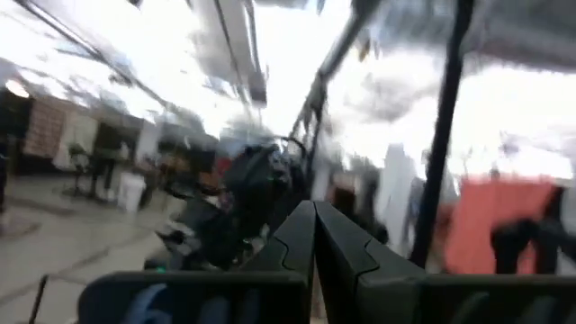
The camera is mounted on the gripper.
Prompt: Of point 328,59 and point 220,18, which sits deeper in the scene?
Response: point 220,18

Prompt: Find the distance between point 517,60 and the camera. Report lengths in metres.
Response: 2.31

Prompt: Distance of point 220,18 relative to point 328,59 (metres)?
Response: 1.65

